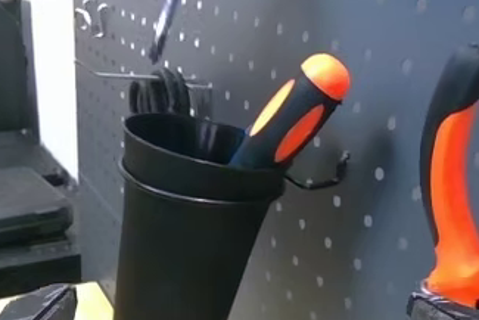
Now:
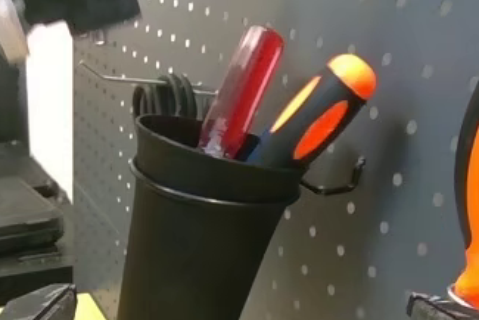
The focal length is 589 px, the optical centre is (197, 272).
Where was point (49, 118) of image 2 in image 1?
[57, 106]
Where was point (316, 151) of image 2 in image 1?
[294, 153]
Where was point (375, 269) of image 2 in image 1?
[360, 261]
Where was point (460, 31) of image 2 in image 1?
[435, 29]
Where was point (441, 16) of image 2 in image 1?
[417, 14]
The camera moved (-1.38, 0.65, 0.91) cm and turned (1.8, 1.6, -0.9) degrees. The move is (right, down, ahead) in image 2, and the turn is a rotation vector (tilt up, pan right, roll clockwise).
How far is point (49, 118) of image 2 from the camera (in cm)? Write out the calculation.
In image 1: (57, 106)
Lens distortion: small
Corrected for the turn = (57, 106) rotated by (-1.8, -1.6, 0.9) degrees = (43, 122)
Shift in x = 43 − 49 = -6 px, too small to triangulate
Estimated depth ≈ 136.7 cm
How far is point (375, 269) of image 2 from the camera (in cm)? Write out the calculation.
In image 1: (360, 261)
Lens distortion: small
Corrected for the turn = (360, 261) rotated by (-1.8, -1.6, 0.9) degrees = (342, 282)
Shift in x = 342 − 375 = -33 px
Pixels from centre = 342 − 197 = 145 px
Depth = (focal length × move right − pixels from centre × move ahead) / shift = (589 × (-1.38) − 145 × 0.91) / (-33) = (-812.82 − 131.95) / (-33) = -944.77 / (-33) = 28.6 cm
